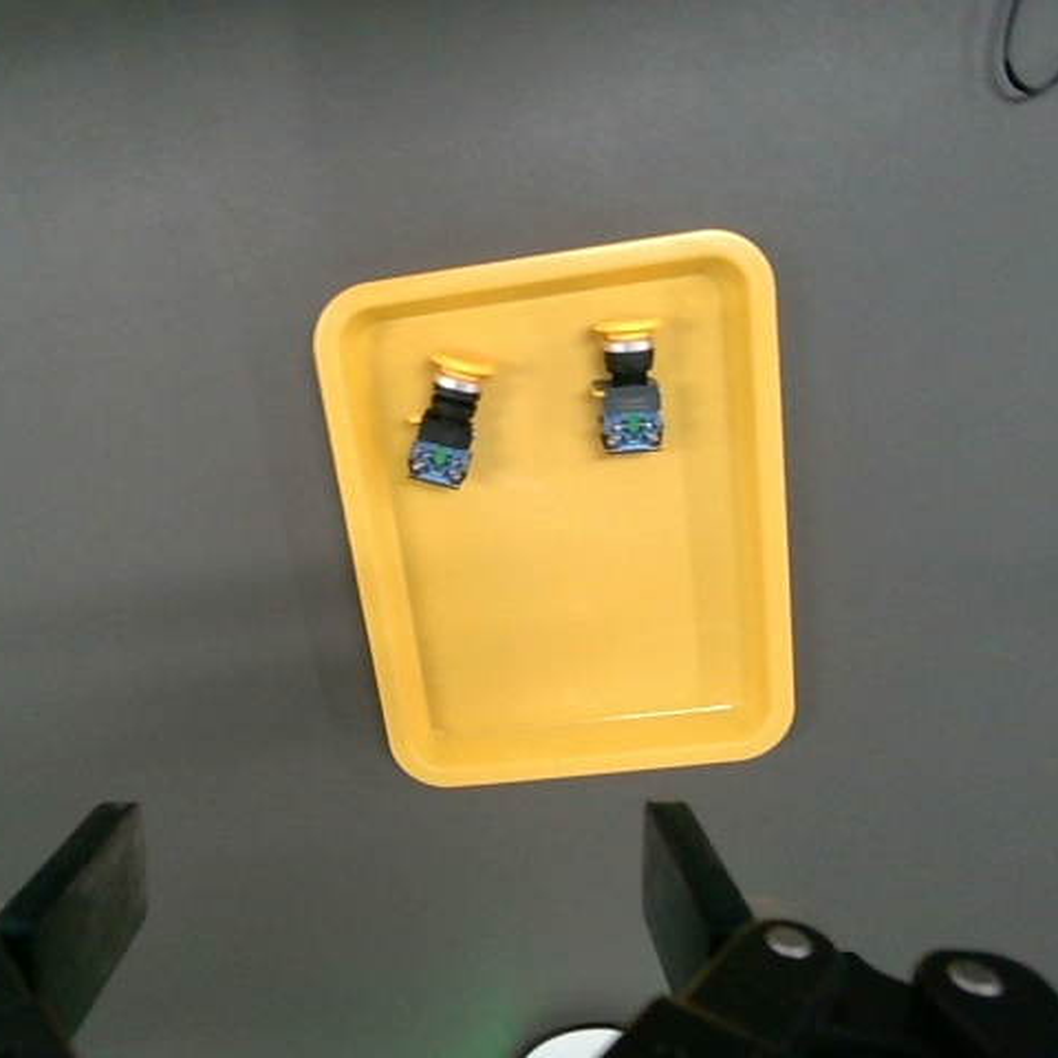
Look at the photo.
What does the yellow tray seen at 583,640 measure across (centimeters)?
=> roughly 26.8 centimeters
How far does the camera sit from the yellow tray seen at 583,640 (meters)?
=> roughly 0.570 meters
